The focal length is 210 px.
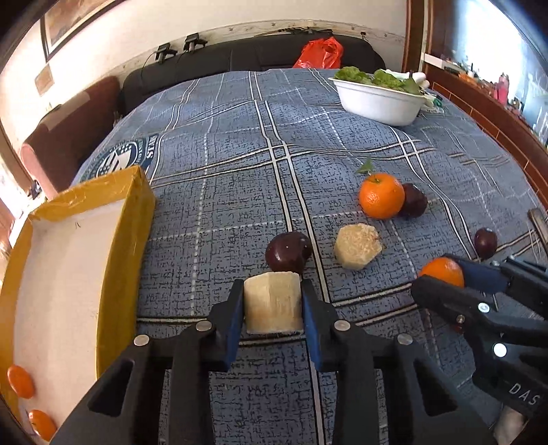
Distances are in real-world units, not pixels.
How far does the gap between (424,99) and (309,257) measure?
0.25 metres

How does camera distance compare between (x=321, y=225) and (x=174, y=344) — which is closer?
(x=174, y=344)

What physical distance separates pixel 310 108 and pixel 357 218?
174 mm

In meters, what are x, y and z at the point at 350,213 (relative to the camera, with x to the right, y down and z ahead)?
(0.062, -0.014, 0.162)

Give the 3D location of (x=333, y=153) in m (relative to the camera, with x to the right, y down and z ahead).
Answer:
(0.060, -0.077, 0.195)

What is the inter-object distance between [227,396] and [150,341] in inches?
2.41

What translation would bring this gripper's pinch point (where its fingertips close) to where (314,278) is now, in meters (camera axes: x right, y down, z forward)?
(0.027, -0.003, 0.002)

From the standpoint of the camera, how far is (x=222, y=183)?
19.5 cm

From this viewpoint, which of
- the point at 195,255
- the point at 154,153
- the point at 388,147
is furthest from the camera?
the point at 154,153

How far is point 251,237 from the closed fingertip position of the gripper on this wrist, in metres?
0.04

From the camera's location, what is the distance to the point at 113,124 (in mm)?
1021

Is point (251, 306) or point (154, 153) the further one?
point (154, 153)

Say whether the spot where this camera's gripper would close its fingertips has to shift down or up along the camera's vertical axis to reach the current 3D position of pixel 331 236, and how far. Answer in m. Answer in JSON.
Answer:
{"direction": "up", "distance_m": 0.030}

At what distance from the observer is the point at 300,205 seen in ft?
0.56

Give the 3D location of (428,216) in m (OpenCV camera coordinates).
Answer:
(0.143, -0.013, 0.155)

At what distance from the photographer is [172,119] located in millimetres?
308

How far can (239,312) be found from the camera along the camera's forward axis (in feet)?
0.31

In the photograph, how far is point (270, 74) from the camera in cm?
42.1

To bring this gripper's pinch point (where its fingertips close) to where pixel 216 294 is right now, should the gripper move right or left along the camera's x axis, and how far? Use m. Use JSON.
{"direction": "left", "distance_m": 0.036}

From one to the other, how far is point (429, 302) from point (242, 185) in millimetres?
172

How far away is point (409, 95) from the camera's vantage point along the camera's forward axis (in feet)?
0.55

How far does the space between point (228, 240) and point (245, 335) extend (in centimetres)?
7.1

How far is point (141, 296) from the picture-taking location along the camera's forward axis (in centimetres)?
12.9

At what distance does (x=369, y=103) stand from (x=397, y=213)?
6.14 inches

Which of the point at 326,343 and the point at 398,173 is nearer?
the point at 326,343

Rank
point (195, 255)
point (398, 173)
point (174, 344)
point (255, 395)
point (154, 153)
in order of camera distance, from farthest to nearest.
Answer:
point (154, 153), point (398, 173), point (195, 255), point (255, 395), point (174, 344)

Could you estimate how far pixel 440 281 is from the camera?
0.09 metres
